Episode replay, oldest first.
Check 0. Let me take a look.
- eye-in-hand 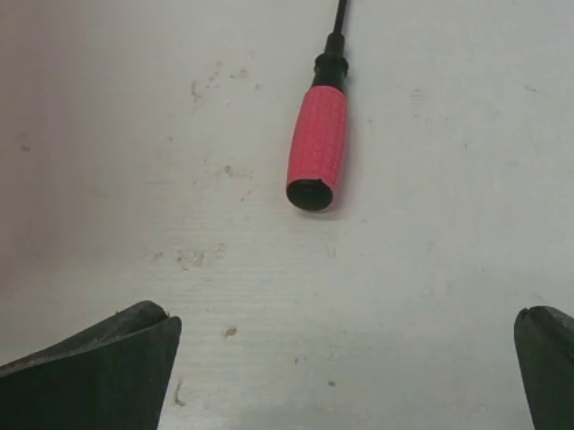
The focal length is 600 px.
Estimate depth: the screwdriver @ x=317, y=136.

24.0 cm from the camera.

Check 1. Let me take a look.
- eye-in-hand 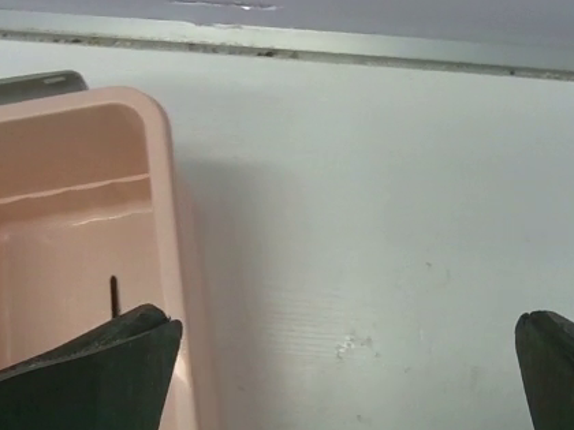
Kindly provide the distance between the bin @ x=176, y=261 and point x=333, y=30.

Approximately 28.6 cm.

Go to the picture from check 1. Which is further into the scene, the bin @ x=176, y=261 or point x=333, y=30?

point x=333, y=30

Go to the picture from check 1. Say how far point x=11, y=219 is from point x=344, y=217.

Best guess: 26.4 cm.

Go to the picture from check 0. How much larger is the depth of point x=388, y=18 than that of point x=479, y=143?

4.6 cm behind.

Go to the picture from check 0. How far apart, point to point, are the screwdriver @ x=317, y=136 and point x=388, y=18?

I get 10.1 cm.

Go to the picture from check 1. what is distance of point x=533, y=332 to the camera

Point x=533, y=332 sits about 13.1 cm away.

